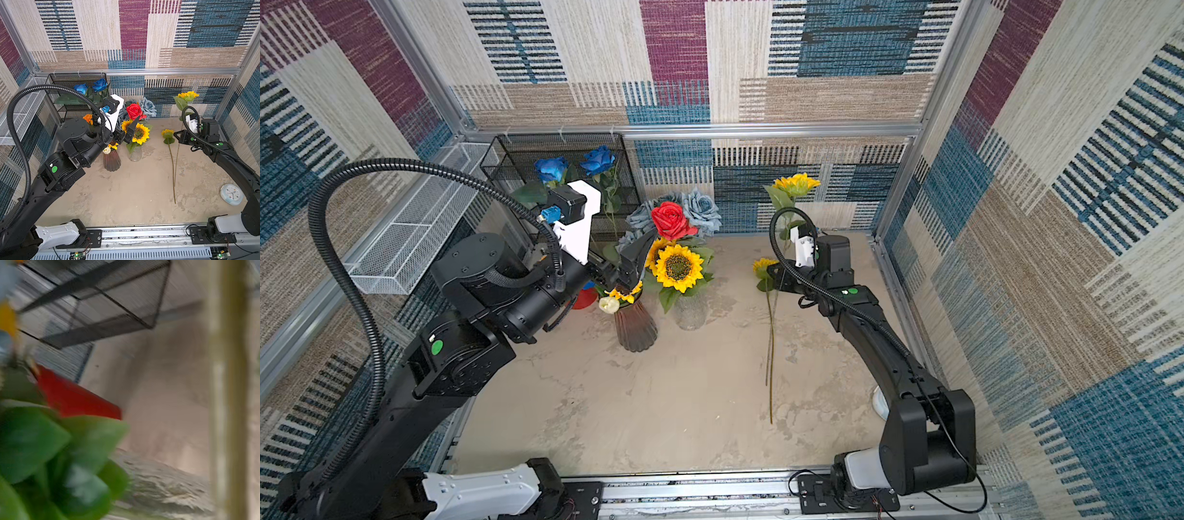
Q1. What distance separates the point at (55, 491) from the camera?
(A) 0.378 m
(B) 0.095 m
(C) 0.238 m
(D) 0.150 m
A1. C

Q2. How far off is the point at (24, 402) from the point at (125, 484)?
(A) 0.020 m
(B) 0.040 m
(C) 0.079 m
A2. C

Q3. Estimate the camera's range to the point at (24, 402).
(A) 0.503 m
(B) 0.050 m
(C) 0.233 m
(D) 0.108 m
A3. C

Q4. How far into the scene is the point at (10, 468), counting from the camera?
(A) 0.118 m
(B) 0.221 m
(C) 0.773 m
(D) 0.413 m
A4. B

